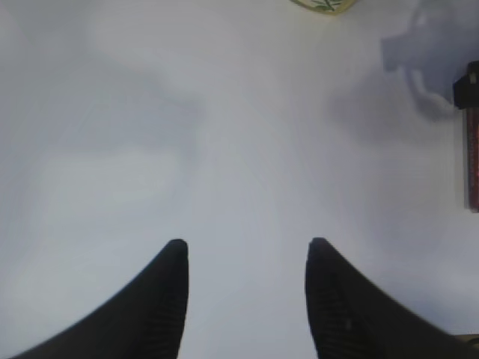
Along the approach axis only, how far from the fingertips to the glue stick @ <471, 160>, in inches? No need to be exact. approx. 8 inches
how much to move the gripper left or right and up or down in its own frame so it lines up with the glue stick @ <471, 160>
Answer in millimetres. right 197 millimetres and down 37 millimetres
